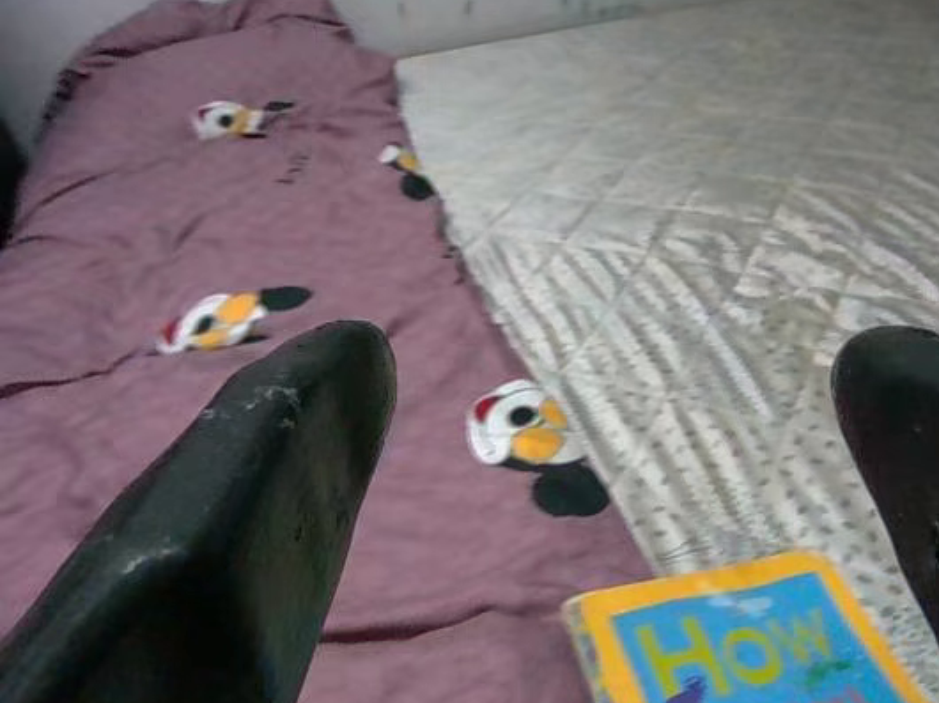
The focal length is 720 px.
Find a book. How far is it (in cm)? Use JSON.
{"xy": [762, 650], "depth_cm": 38.1}
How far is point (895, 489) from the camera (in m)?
0.09
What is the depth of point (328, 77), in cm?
104.7
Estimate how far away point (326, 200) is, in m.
0.80
